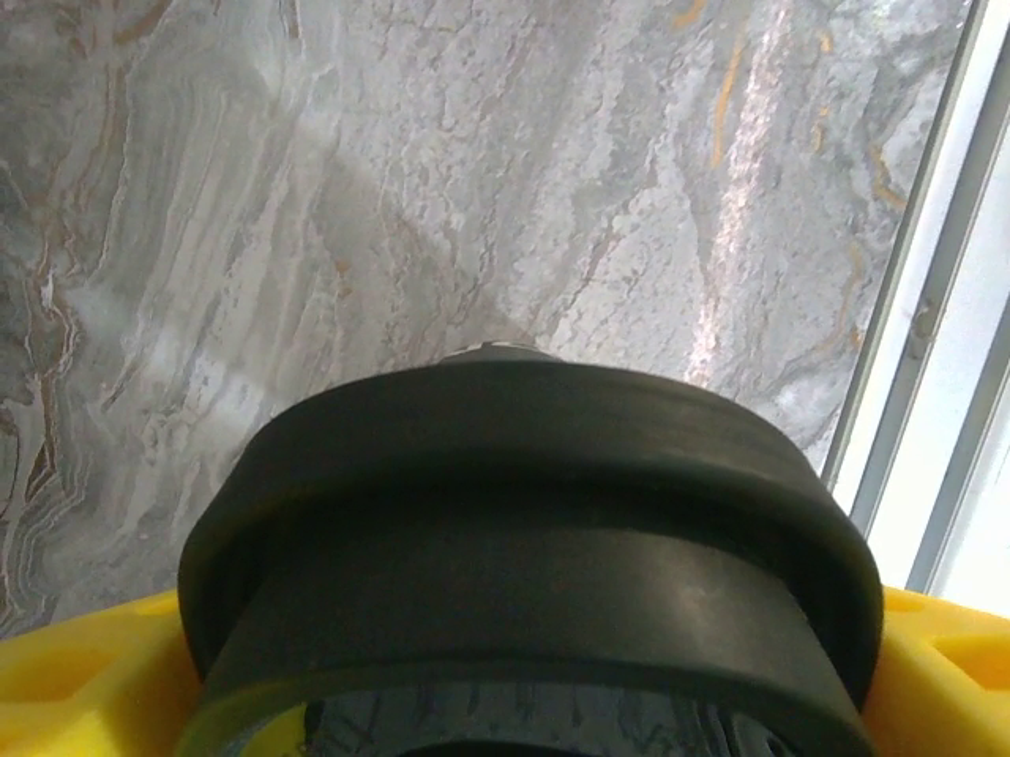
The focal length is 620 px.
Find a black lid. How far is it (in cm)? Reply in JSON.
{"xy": [531, 514], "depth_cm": 5.4}
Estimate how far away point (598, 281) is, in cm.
19.5
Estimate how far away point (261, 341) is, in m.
0.196
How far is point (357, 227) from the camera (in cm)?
18.9
